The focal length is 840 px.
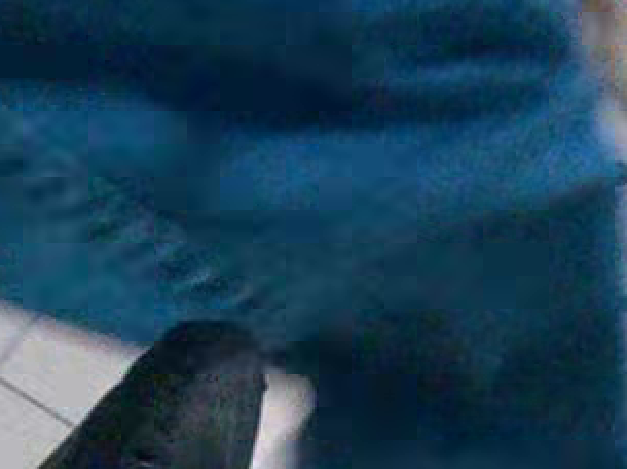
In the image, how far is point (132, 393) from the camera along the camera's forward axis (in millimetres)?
80

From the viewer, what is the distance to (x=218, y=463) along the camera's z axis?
3.51 inches

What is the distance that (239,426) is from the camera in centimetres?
9.8

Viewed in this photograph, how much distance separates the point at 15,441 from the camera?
0.754 meters

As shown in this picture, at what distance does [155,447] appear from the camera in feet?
0.239

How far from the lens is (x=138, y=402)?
0.258 feet

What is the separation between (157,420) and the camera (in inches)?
2.98
